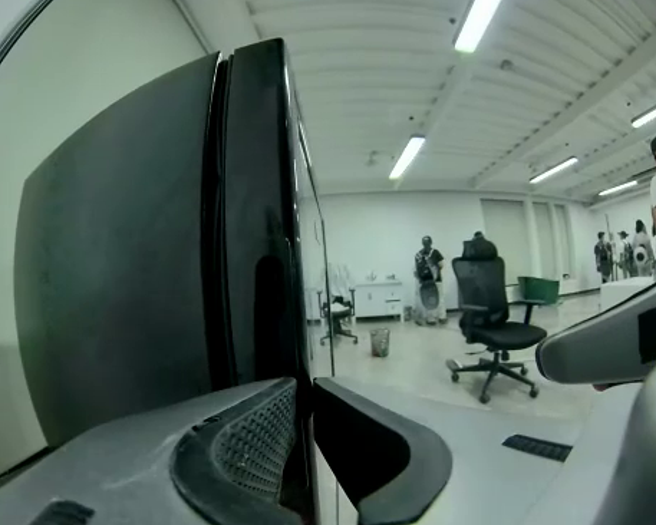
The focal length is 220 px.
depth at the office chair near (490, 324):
162.0 cm
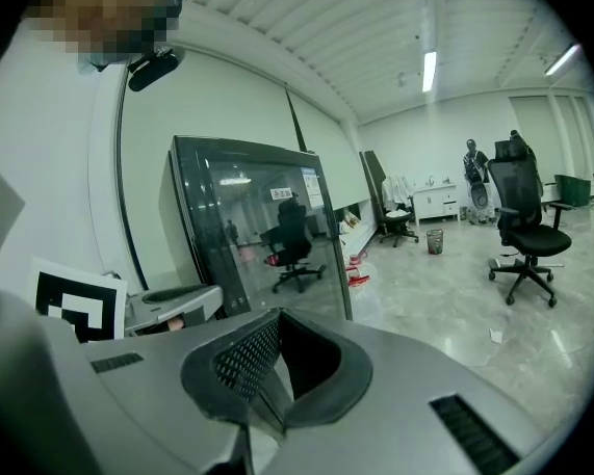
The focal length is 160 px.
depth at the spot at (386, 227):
311.2 cm
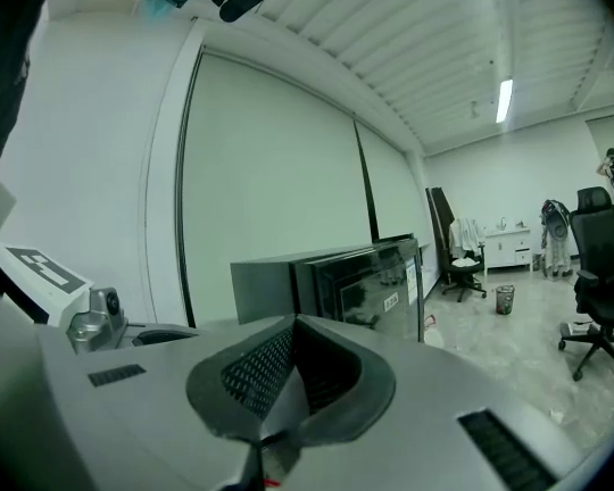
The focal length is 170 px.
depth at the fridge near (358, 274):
25.5 cm
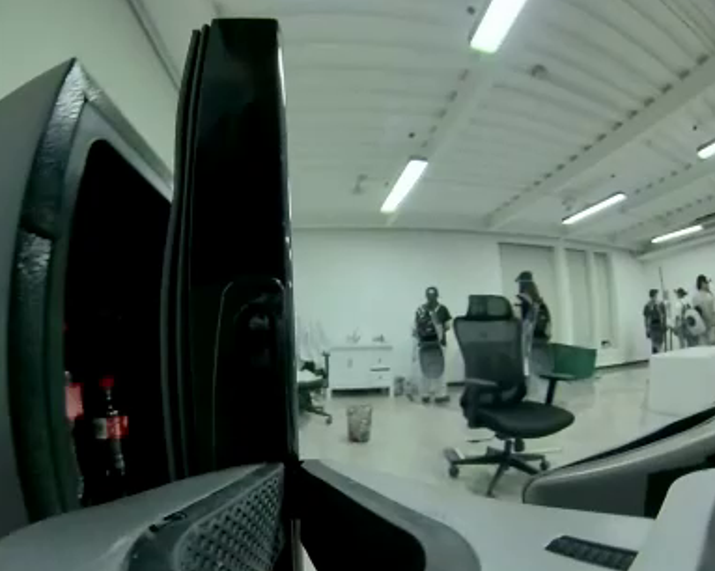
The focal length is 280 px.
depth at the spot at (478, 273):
505.7 cm
